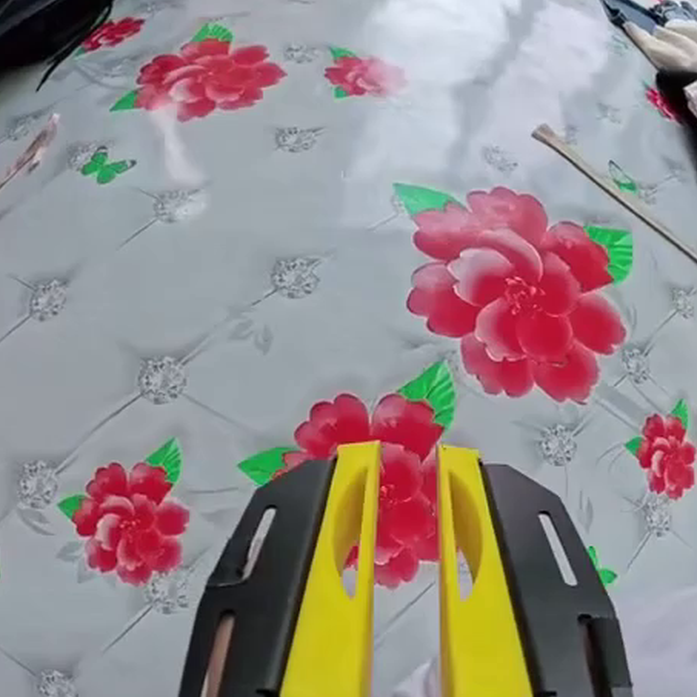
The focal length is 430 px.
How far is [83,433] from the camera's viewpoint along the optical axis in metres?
0.323

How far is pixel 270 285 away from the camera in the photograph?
1.253 ft

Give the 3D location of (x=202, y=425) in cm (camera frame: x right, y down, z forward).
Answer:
(-11.7, 5.7, 33.5)

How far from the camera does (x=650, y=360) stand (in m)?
0.404

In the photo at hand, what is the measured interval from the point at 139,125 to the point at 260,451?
1.268ft

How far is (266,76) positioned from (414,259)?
0.304 m

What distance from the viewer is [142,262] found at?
0.379 metres

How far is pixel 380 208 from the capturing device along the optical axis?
0.424 metres

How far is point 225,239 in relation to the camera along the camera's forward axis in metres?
0.394

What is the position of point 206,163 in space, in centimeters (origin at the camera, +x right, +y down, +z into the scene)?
(-14.5, -19.0, 42.4)

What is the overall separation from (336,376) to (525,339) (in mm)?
183

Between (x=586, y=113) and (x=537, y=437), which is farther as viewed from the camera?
(x=586, y=113)

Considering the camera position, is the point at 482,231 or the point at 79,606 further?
the point at 482,231

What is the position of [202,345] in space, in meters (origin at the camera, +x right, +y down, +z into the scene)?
(-0.122, -0.006, 0.357)

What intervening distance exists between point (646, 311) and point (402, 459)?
1.114ft

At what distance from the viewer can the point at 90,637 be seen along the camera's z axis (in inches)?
10.35

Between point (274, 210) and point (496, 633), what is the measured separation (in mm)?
405

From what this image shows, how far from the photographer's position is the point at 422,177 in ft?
1.461

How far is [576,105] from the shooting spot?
54.6 centimetres

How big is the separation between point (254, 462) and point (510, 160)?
0.431 m

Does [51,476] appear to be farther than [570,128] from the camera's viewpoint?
No
